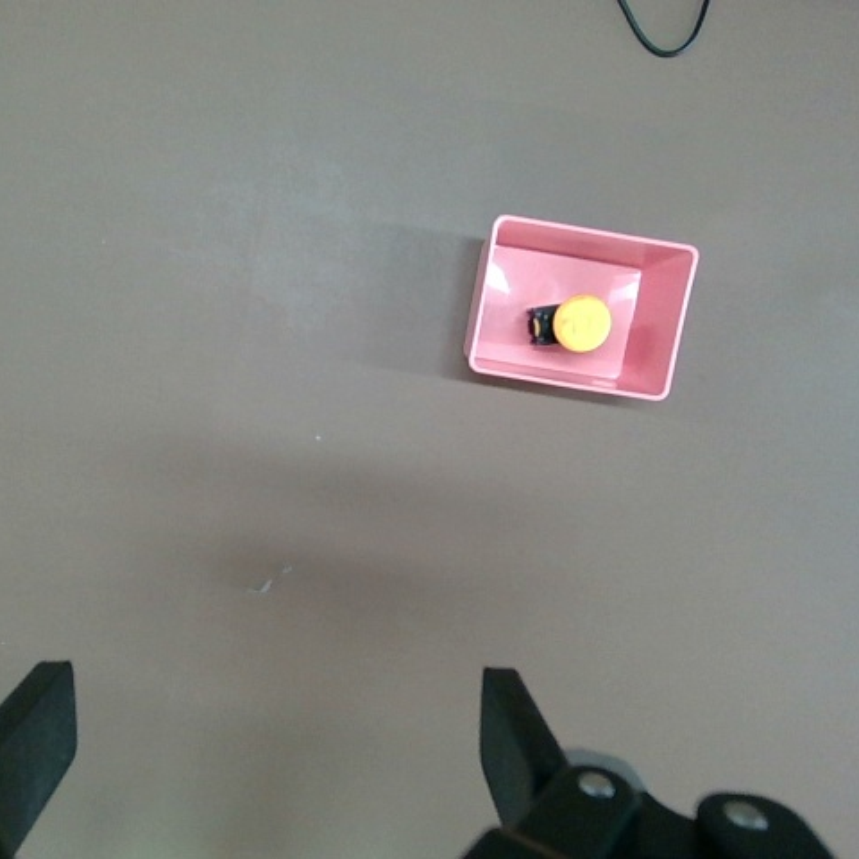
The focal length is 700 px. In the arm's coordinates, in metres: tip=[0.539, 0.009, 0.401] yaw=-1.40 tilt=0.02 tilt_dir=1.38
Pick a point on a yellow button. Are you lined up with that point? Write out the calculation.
Yellow button: at (582, 321)
Spot straight below the gripper: (320, 450)
Offset right in the image: about 0.180 m
Offset up in the image: about 0.099 m
Image right, in the arm's axes = (cos(yaw), sin(yaw)) = (cos(-1.40), sin(-1.40)) = (0.170, -0.985)
Image up, in the arm's axes = (-sin(yaw), cos(yaw)) = (0.985, 0.170)
Move = offset right * image right + offset up * image up = 0.180 * (0.170, -0.985) + 0.099 * (0.985, 0.170) = (0.128, -0.160) m
New position = tip + move = (0.539, 0.009) + (0.128, -0.160) = (0.667, -0.151) m
Length of the move = sqrt(0.128^2 + (-0.160)^2) = 0.205 m
Lined up (within 0.02 m)? 0.205 >= 0.02, so no
